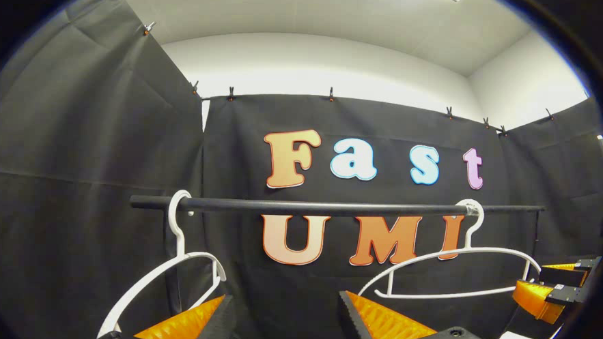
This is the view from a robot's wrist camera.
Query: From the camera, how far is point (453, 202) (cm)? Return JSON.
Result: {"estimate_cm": 94.5}
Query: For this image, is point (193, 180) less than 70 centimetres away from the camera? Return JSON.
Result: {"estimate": false}
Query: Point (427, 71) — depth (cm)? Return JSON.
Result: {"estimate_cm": 190.6}
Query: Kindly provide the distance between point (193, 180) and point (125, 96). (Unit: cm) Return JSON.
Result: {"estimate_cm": 53.7}
